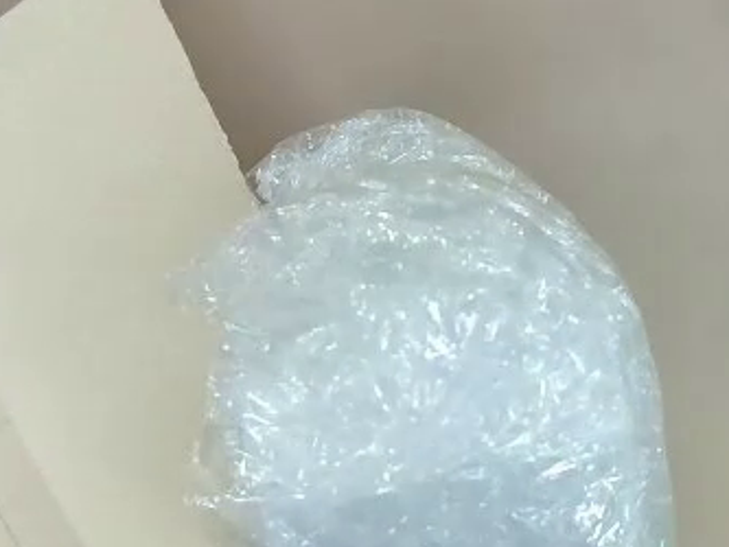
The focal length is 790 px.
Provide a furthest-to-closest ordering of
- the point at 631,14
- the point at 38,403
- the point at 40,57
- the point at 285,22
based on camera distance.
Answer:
the point at 285,22, the point at 631,14, the point at 38,403, the point at 40,57

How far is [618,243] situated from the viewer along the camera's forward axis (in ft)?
1.084

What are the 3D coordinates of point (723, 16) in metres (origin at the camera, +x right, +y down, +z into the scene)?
(0.154, -0.115, 0.309)

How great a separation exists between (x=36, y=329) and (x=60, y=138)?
2.52 inches

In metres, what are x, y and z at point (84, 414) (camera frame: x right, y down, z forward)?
(-0.096, 0.047, 0.255)

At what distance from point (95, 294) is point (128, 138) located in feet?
0.167

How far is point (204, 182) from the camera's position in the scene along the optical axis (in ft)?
0.768

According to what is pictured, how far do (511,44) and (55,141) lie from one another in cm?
19.0

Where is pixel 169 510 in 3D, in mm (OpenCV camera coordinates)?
(-67, 80, 256)

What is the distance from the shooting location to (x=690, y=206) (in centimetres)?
32.4

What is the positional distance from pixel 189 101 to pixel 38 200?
0.062 metres

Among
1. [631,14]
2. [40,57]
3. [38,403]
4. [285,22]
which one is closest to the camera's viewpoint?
[40,57]

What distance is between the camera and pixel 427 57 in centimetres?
33.0

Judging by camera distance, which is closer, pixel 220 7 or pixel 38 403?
pixel 38 403

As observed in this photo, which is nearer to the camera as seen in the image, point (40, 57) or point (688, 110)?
point (40, 57)

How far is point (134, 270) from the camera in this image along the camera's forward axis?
243mm

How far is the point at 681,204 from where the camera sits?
324mm

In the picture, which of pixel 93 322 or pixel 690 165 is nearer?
pixel 93 322

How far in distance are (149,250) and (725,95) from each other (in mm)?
245

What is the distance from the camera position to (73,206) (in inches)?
9.56

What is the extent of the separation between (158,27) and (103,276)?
0.080 meters

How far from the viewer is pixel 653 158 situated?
0.323 m

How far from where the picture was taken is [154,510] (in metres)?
0.258
